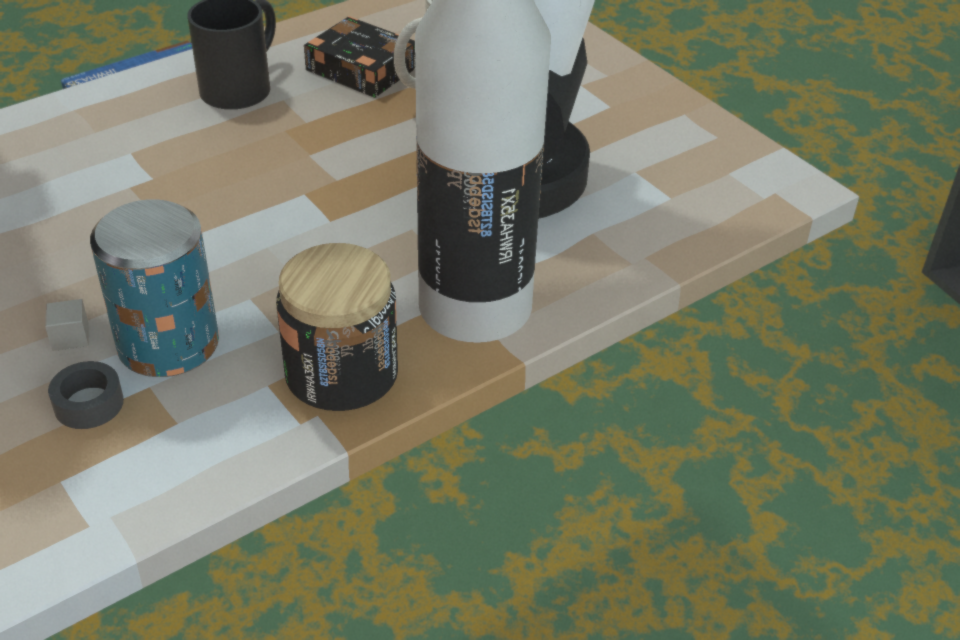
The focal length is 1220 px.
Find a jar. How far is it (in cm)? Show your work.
Location: (337, 326)
Edges: (333, 243), (340, 410)
Apparent size = √((340 − 333)² + (410 − 243)²) = 167 px
True size ≈ 11.6 cm
Depth = focal length × true size ÷ apparent size = 1220 × 11.6 ÷ 167 = 84.7 cm
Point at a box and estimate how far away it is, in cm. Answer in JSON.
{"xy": [357, 56], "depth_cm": 115.5}
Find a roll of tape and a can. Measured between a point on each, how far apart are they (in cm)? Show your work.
Roll of tape: at (86, 409), depth ≈ 82.7 cm
Can: at (156, 287), depth ≈ 81.7 cm
Gap in the image plane ≈ 9.7 cm
Depth gap = 82.7 − 81.7 = 1.0 cm
Distance = √(gap in the image plane² + depth gap²) = √(9.7² + 1.0²) = 9.8 cm
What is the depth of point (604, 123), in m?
1.134
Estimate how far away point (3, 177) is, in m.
1.050
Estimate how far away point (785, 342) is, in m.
2.195
